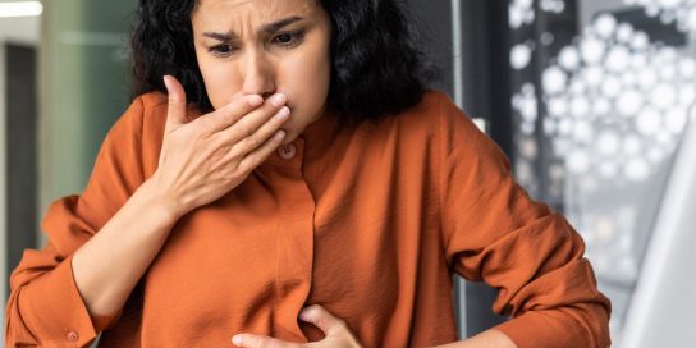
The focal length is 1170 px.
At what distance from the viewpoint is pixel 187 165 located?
3.80 feet

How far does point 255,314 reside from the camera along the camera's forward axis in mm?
1202

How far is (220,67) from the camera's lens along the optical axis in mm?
1212

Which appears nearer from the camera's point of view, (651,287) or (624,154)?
(651,287)

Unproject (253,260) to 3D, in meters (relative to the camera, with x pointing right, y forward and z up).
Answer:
(-0.10, 1.20, -0.09)

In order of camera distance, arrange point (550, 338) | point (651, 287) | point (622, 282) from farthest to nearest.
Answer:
point (622, 282), point (550, 338), point (651, 287)

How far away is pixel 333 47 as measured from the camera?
1.34 metres

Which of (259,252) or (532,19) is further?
(532,19)

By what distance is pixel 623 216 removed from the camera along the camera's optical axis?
3.18 meters

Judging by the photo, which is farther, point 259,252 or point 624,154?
point 624,154

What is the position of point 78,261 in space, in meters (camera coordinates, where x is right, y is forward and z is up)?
(-0.27, 1.16, -0.09)

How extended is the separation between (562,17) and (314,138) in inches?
84.3

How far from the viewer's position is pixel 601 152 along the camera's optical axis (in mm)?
3228

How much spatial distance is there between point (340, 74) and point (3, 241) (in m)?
6.71

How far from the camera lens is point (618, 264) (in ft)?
10.3

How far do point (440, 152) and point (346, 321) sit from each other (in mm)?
224

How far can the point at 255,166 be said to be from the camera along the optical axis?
47.6 inches

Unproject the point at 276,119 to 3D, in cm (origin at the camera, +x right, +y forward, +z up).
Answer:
(-7, 119, 6)

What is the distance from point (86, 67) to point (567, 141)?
150 centimetres

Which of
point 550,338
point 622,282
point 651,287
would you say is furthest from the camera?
point 622,282

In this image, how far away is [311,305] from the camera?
122 cm

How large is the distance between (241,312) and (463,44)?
7.64 feet

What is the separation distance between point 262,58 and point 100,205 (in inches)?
10.2
